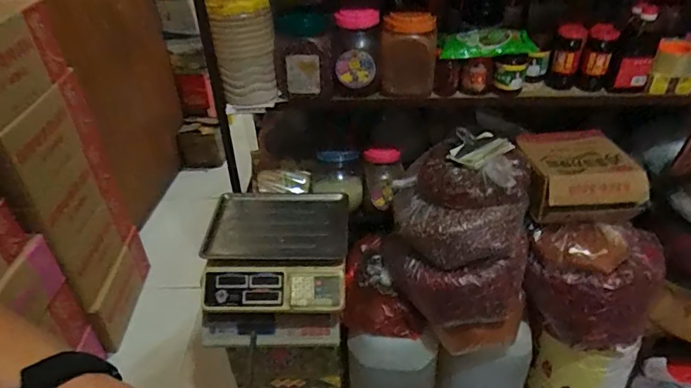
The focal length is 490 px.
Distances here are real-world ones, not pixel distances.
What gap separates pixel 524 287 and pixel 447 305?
19.9 centimetres

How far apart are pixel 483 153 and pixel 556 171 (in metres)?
0.167

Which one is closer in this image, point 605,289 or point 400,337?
point 605,289

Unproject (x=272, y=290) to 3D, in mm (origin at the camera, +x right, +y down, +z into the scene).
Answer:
(-165, 219, 1105)

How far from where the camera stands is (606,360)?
1135 mm

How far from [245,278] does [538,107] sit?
88.6cm

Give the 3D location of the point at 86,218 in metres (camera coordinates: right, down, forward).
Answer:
(-0.834, 0.078, 1.574)

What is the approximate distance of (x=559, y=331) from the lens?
1123 mm

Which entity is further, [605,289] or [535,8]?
[535,8]

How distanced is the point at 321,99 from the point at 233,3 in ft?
0.997

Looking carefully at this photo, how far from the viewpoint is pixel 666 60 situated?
1.204 m

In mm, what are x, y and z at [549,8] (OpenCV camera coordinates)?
(624, -566, 1494)

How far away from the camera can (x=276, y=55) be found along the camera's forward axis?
1.163m

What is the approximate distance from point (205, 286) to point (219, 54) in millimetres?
529

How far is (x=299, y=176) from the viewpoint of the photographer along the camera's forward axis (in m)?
1.482

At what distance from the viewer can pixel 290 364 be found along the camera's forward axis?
1352 mm

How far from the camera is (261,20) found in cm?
111.8

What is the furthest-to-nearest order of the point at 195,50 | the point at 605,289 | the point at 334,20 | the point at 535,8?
1. the point at 195,50
2. the point at 535,8
3. the point at 334,20
4. the point at 605,289

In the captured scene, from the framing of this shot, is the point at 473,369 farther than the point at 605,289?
Yes

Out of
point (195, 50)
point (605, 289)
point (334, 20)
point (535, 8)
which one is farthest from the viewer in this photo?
point (195, 50)

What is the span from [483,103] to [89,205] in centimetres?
125.5

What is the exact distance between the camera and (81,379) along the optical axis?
12.54 inches

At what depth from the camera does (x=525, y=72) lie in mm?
1231
